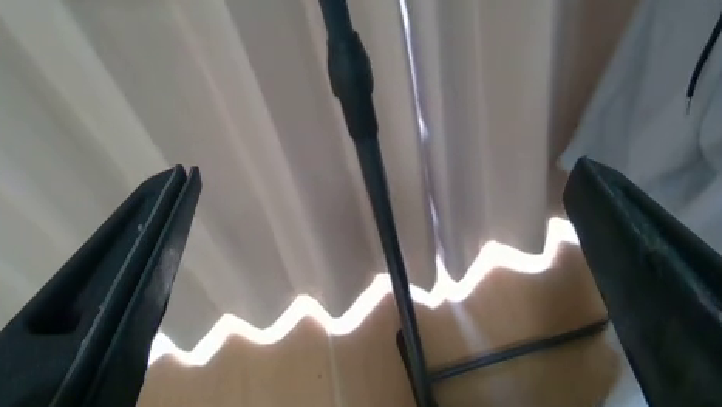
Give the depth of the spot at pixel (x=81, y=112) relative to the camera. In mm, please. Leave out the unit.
635
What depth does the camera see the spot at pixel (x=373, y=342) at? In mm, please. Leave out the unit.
1039
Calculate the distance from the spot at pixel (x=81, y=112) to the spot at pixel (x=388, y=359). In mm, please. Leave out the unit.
708
